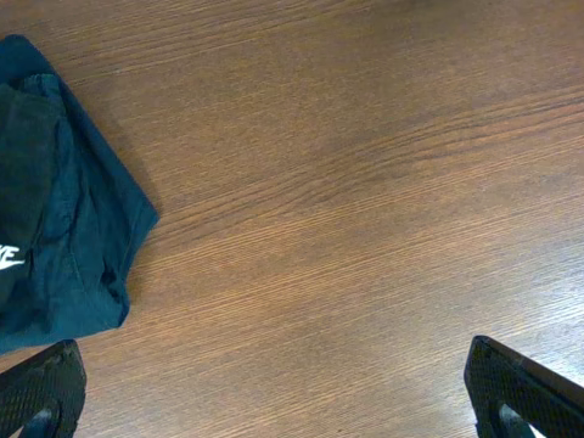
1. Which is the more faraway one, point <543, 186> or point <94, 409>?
point <543, 186>
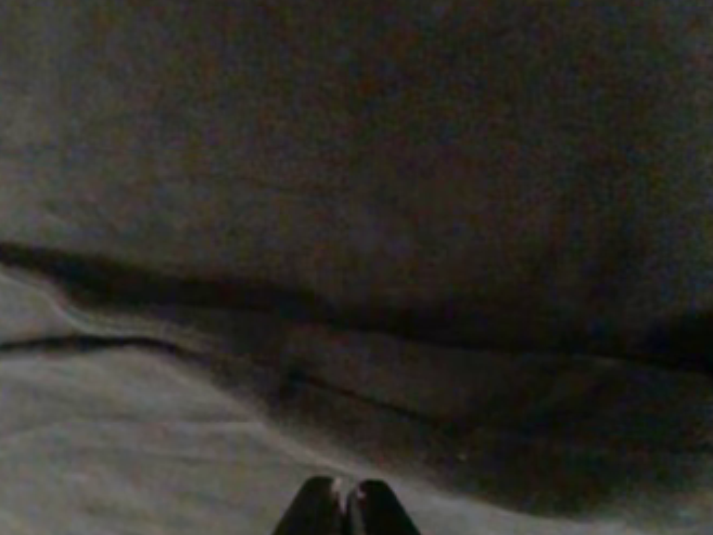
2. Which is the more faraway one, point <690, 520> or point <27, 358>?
point <27, 358>
